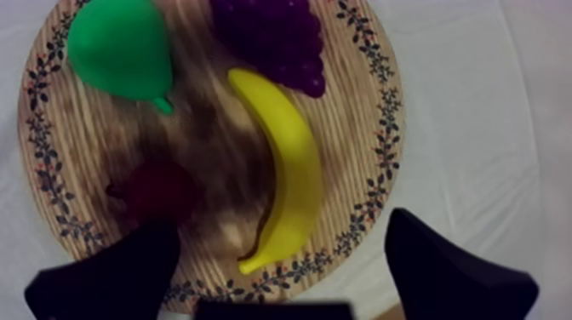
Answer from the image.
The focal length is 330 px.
Report the depth value at the small red fruit at pixel column 157, row 191. Report lengths in meters. Number only.

0.183

does the surface at column 124, row 20 exceed 0.1 metres in distance from the camera
(yes/no)

yes

How much distance separates the camera from the curved yellow banana at pixel column 289, row 162? Report lengths in meters. Number only.

0.214

Checking: how far is the surface at column 15, row 76 from my camera right now? Report lengths in meters. Number only.

0.174

Are the camera and the surface at column 267, row 285 separated by more than 0.1 metres? (yes/no)

yes

Say the depth of the surface at column 385, row 70. Report lengths in meters. Number only.

0.258

Can you estimate how far the curved yellow banana at pixel column 289, row 162 is from the surface at column 267, row 285? Report lengths in meters. Number only.

0.103

What's the depth of the surface at column 369, row 96 in this frame? Report lengths in meters. Number only.

0.258

